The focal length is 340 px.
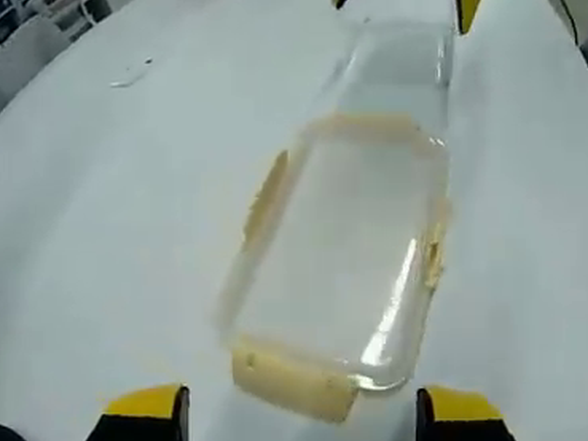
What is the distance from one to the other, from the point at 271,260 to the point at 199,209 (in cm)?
7.2

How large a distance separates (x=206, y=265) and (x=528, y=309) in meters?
0.194

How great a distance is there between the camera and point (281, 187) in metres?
0.229

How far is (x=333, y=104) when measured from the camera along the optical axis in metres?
0.273

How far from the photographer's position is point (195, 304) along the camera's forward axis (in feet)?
0.632

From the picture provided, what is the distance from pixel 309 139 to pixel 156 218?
0.130m

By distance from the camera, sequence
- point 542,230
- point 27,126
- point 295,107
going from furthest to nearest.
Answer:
1. point 27,126
2. point 295,107
3. point 542,230

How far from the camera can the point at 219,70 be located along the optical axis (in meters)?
0.352

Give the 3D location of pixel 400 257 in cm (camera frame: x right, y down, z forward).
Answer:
(6.0, 2.0, 18.4)

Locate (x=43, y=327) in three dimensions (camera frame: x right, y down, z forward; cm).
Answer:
(-20.1, 8.2, 20.5)

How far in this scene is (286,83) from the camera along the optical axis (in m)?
0.306

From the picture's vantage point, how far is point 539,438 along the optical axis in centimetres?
10.9

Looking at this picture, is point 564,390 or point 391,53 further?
point 391,53

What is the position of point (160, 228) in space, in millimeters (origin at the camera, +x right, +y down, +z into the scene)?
(-97, 5, 232)

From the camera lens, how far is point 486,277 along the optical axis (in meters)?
0.165

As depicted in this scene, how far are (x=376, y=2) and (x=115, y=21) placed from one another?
72.9 cm

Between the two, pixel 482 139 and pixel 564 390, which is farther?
pixel 482 139

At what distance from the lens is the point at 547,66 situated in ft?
0.882

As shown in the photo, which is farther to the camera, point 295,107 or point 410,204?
point 295,107

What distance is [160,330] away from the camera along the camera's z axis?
18.7cm

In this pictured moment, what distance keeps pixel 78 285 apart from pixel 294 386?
18.3 cm

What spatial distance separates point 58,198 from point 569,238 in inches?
17.48

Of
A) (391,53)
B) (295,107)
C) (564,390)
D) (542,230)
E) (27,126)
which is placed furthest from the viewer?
(27,126)
